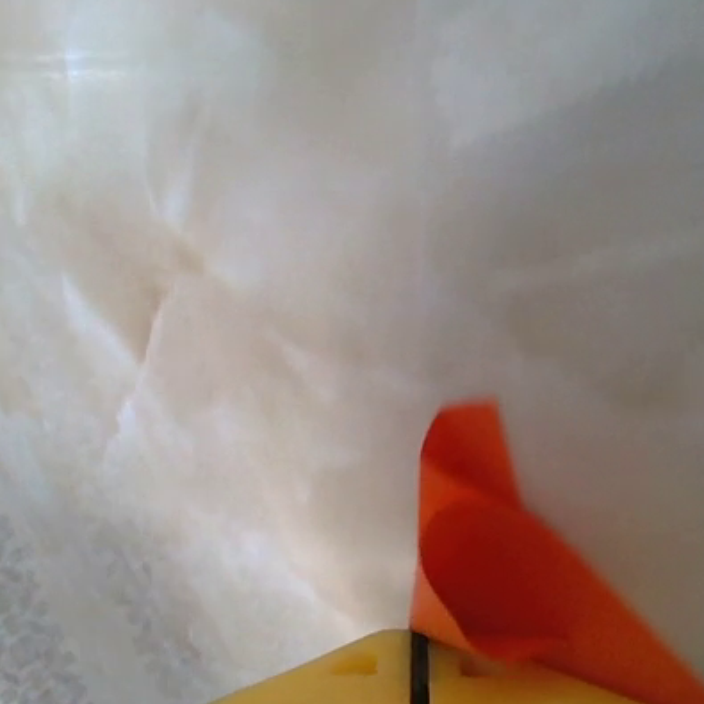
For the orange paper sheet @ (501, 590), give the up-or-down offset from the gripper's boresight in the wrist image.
1.9 cm up.
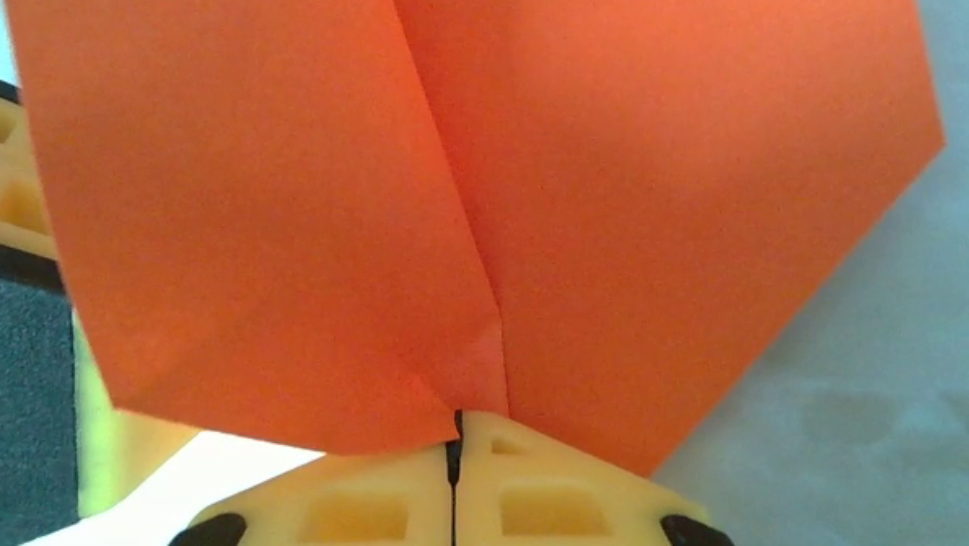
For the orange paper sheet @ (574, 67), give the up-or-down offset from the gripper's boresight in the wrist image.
5.2 cm up.
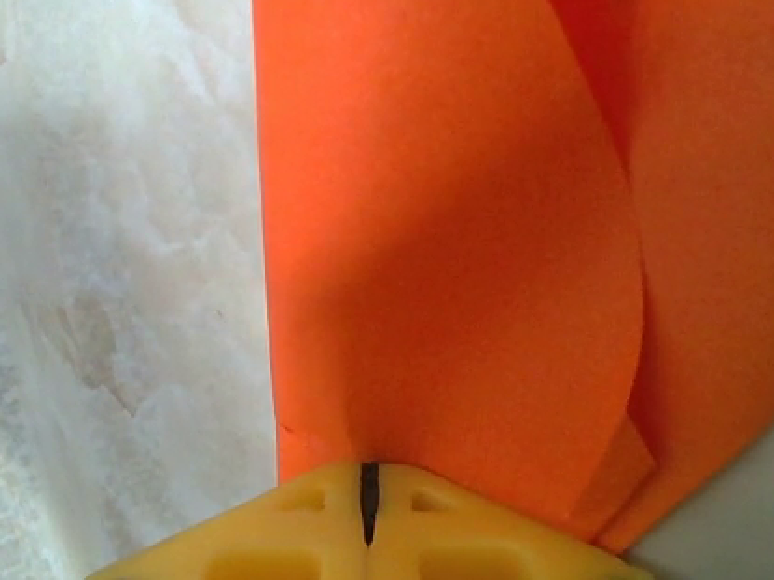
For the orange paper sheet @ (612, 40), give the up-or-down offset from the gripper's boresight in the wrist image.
6.0 cm up.
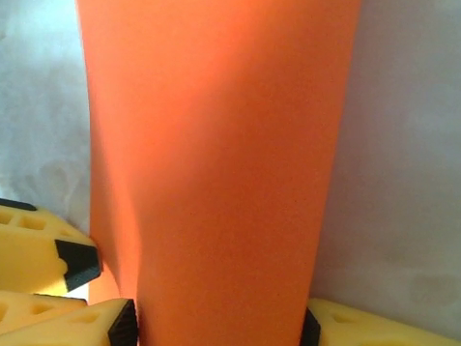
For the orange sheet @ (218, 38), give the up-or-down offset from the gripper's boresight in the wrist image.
6.4 cm up.
